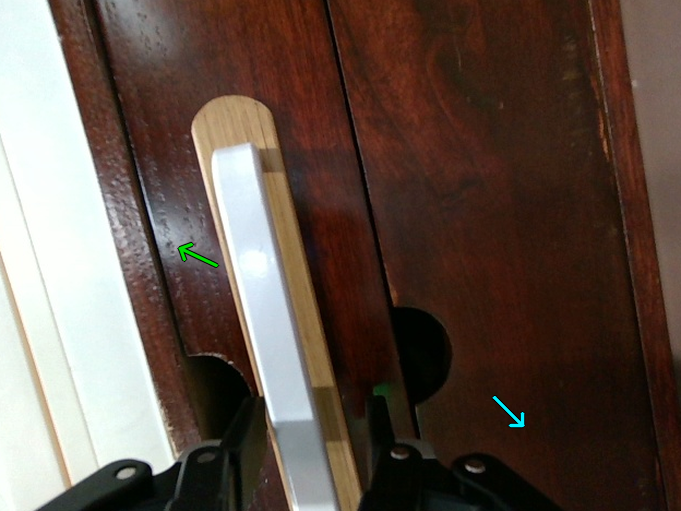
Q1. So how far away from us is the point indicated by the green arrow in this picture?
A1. ~6.2 inches

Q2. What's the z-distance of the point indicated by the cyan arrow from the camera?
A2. ~6.9 inches

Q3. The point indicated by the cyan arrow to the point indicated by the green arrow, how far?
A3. ~6.1 inches

